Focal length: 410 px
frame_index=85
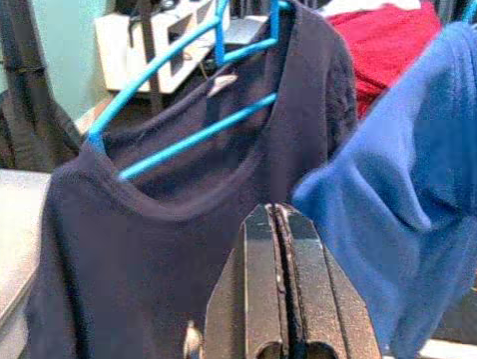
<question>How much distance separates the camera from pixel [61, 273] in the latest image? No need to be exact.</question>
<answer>0.26 m.</answer>
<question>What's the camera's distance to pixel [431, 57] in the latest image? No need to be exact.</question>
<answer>0.23 m.</answer>
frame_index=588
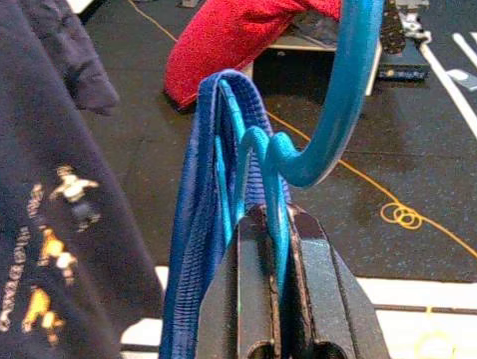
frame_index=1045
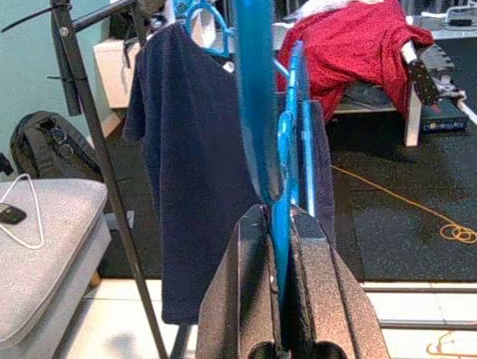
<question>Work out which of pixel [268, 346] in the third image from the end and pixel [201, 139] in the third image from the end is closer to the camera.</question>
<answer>Pixel [268, 346] in the third image from the end.</answer>
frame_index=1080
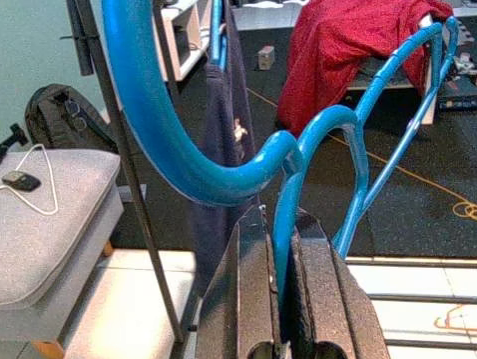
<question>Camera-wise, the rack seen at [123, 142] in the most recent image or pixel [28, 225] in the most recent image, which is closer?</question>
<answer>The rack seen at [123, 142] in the most recent image.</answer>
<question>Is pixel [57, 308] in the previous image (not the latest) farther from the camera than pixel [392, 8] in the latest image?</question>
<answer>No.</answer>
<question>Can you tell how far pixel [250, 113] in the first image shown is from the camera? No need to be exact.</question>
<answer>0.31 m.</answer>
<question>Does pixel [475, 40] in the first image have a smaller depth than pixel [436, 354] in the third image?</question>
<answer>Yes.</answer>
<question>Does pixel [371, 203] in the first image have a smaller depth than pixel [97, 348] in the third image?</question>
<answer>Yes.</answer>
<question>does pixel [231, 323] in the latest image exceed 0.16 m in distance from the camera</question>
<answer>No.</answer>
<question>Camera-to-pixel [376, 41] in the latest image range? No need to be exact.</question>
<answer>1.42 m.</answer>
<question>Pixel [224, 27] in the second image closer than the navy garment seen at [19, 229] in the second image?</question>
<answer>No.</answer>
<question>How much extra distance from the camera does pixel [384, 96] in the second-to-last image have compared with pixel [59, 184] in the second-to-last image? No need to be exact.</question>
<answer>0.55 m.</answer>
